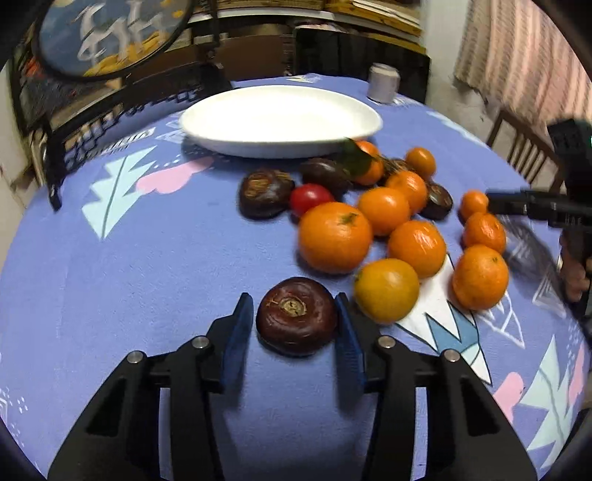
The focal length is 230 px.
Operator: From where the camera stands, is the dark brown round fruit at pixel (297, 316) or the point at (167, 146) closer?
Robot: the dark brown round fruit at pixel (297, 316)
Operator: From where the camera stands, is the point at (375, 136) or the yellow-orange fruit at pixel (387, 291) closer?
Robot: the yellow-orange fruit at pixel (387, 291)
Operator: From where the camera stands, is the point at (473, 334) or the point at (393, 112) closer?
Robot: the point at (473, 334)
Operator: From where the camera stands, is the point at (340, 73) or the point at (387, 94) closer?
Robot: the point at (387, 94)
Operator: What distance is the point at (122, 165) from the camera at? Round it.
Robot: 9 inches
